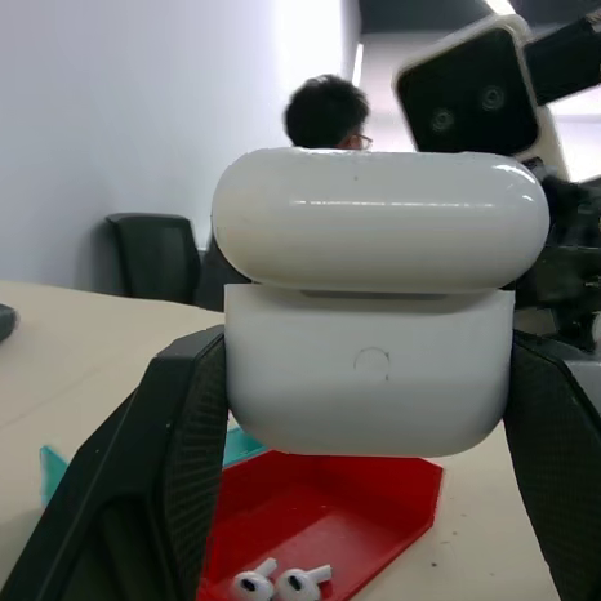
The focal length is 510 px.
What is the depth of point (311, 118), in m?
1.06
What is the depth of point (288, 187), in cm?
7.7
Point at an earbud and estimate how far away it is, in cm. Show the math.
Position in the image: (250, 590)
Edges: (231, 586), (274, 589)
Size in pixels = sqrt((274 - 231)**2 + (589 - 586)**2) = 43 px
Real size ~ 1.7 cm
Distance = focal length * real size / size in pixels = 510 * 1.7 / 43 = 20.2 cm
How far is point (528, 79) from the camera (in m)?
0.16
